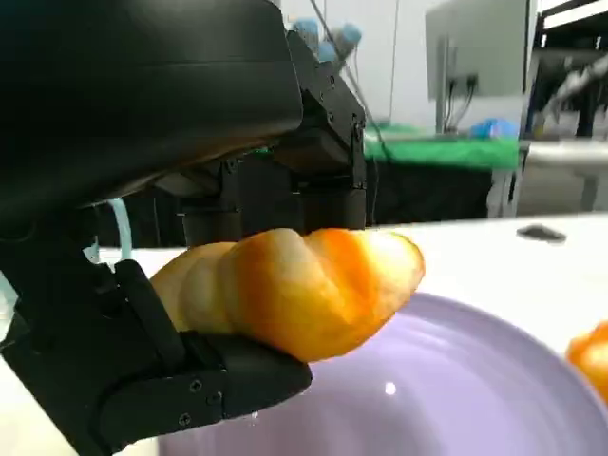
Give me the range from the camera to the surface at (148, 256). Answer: approximately 0.446 metres
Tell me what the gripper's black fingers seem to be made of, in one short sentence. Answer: They seem to be made of hard black plastic, with small screws visible.
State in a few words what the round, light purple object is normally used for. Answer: Serving or holding food
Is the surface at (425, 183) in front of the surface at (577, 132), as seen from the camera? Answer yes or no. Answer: yes
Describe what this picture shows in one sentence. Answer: A black robotic gripper holds a golden-brown bread roll above a light purple plate on a white table, with blurred lab equipment in the background.
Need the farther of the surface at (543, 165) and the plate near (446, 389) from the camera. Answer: the surface at (543, 165)
